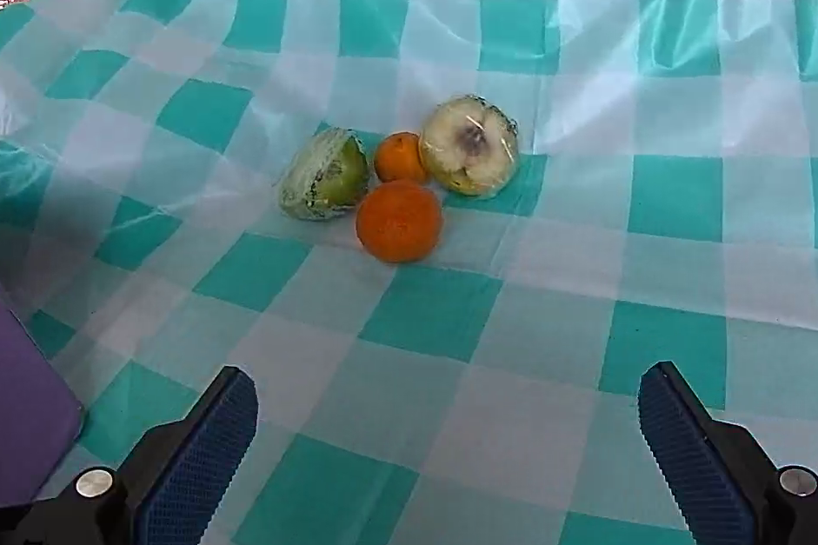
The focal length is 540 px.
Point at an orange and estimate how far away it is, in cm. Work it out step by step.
Position in the image: (402, 216)
Edges: (355, 221), (442, 221)
Apparent size = 442 - 355 = 87 px
Actual size ≈ 4.5 cm
Depth = focal length · actual size / apparent size = 540 · 4.5 / 87 = 27.9 cm
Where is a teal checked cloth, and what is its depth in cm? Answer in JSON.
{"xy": [807, 177], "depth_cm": 26.4}
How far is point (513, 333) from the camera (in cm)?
24.4
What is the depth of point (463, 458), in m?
0.195
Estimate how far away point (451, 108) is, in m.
0.329
